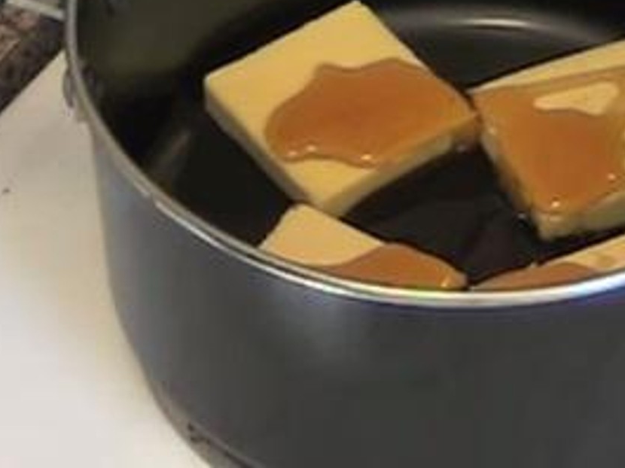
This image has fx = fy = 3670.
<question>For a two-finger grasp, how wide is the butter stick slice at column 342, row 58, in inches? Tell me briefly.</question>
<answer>Best guess: 2.3 in.</answer>
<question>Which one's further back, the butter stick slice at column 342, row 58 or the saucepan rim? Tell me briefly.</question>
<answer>Farther: the butter stick slice</answer>
